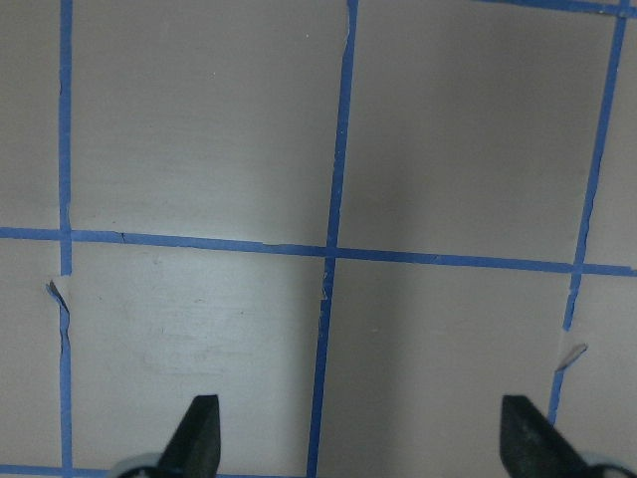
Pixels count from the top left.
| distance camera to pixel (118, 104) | 15.9 inches |
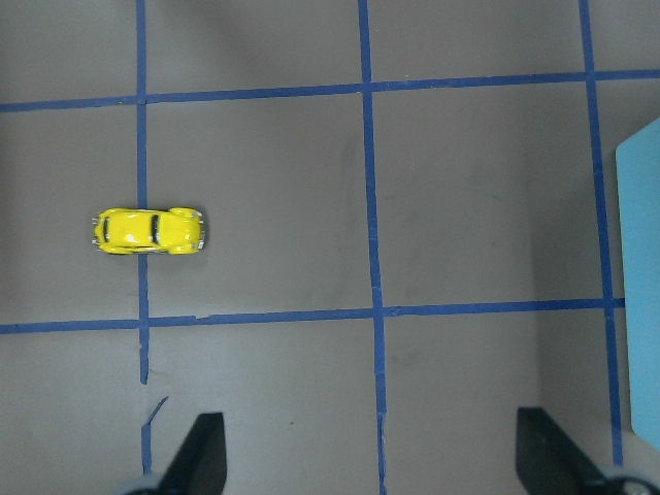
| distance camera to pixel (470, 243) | 19.7 inches |
